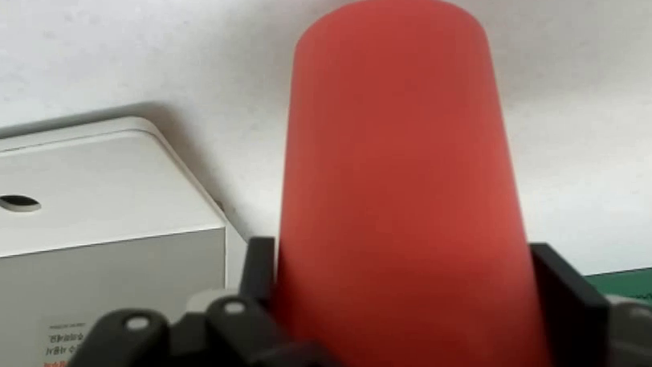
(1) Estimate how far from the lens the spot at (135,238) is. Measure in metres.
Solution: 0.324
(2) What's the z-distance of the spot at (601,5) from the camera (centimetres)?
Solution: 22.4
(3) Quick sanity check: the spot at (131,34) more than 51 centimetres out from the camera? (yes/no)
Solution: no
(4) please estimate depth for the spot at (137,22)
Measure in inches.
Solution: 8.3
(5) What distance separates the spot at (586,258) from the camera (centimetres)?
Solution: 47.0
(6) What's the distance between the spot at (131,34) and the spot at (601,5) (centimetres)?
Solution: 17.3
